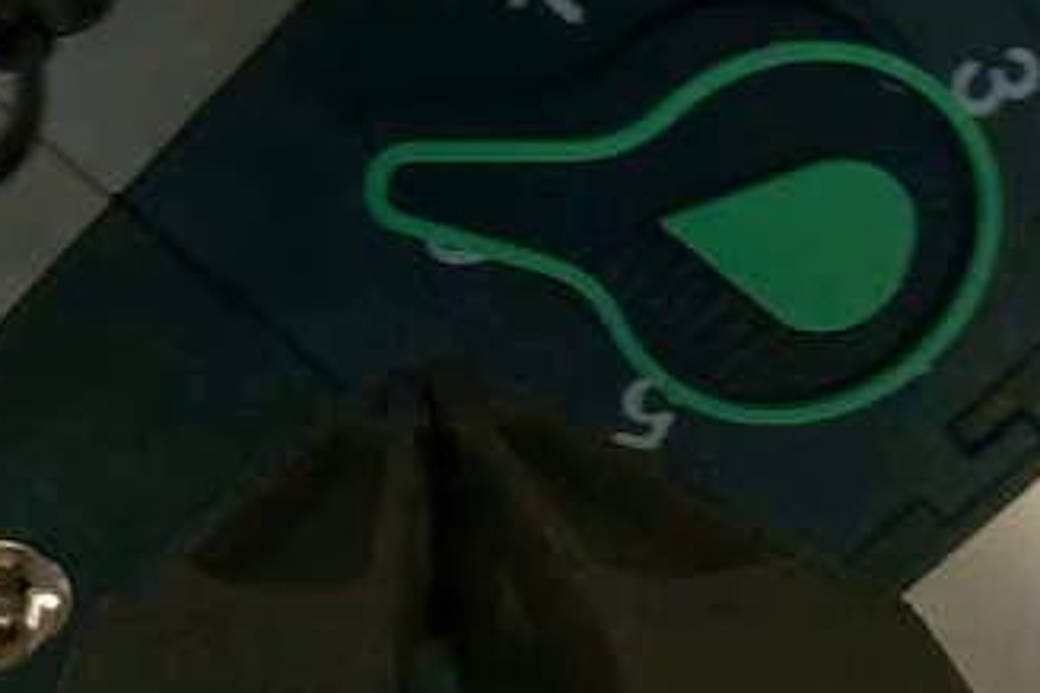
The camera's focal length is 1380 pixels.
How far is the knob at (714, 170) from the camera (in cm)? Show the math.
Actual size: about 3.5 cm
Edge pixels: (611, 341), (792, 42)
Size in pixels = sqrt((792 - 611)^2 + (341 - 42)^2) = 350 px
Distance = focal length * actual size / size in pixels = 1380 * 3.5 / 350 = 13.8 cm
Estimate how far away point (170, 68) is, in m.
0.151
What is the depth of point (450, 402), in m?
0.125
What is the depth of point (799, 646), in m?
0.078
